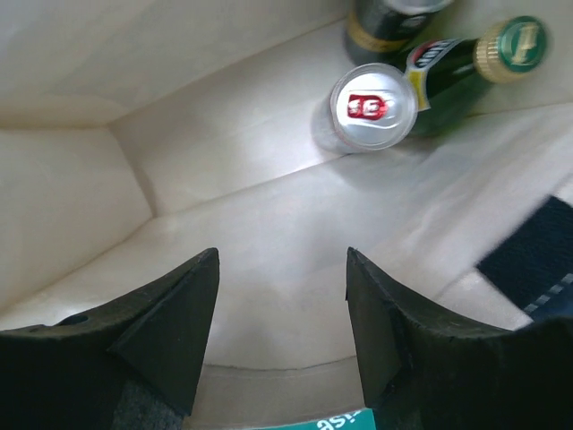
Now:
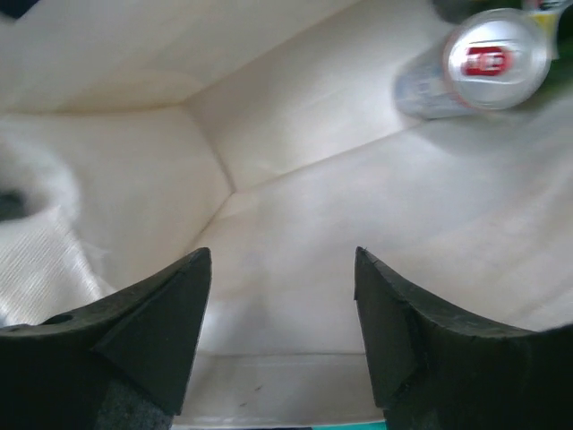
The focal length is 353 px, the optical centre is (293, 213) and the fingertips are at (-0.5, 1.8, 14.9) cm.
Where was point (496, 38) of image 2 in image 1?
[372, 88]
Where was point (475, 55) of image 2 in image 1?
[355, 101]
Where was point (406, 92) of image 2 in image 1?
[316, 128]
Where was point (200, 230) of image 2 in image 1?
[103, 251]
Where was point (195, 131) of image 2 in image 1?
[117, 154]
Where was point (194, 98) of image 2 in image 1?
[119, 121]
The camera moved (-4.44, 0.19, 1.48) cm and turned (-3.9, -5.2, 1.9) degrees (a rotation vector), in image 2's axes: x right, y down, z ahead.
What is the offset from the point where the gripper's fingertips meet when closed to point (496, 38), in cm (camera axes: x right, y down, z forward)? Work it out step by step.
In image 1: (372, 88)
Lens distortion: small
Without the rotation = (372, 88) rotated by (3.9, 5.2, -1.9) degrees = (404, 53)
Disparity in x = 404 - 496 = -92 px
Pixels from centre = 404 - 293 = 111 px
Depth = (focal length * move right - pixels from centre * move ahead) / disparity = (353 * (-4.44) - 111 * 1.48) / (-92) = (-1567.32 - 164.28) / (-92) = -1731.6 / (-92) = 18.8 cm
Right of the camera ≈ 11.0 cm
Down from the camera ≈ -9.4 cm
From the fingertips = (right, down, depth) - fingertips = (11.0, -9.4, 18.8) - (-0.5, 1.8, 14.9) = (11.5, -11.2, 3.9) cm
Would closing now pinch that exact spot? no
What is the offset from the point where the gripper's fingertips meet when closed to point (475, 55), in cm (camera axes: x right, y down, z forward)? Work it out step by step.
In image 1: (355, 101)
Lens distortion: small
Without the rotation = (355, 101) rotated by (3.9, 5.2, -1.9) degrees = (386, 69)
Disparity in x = 386 - 475 = -89 px
Pixels from centre = 386 - 293 = 93 px
Depth = (focal length * move right - pixels from centre * move ahead) / disparity = (353 * (-4.44) - 93 * 1.48) / (-89) = (-1567.32 - 137.64) / (-89) = -1704.96 / (-89) = 19.2 cm
Right of the camera = (x - centre x) * depth / focal length = (475 - 293) * 19.2 / 353 = 9.9 cm
Down from the camera = (y - centre y) * depth / focal length = (55 - 213) * 19.2 / 353 = -8.6 cm
From the fingertips = (right, down, depth) - fingertips = (9.9, -8.6, 19.2) - (-0.5, 1.8, 14.9) = (10.4, -10.4, 4.3) cm
Would closing now pinch that exact spot? no
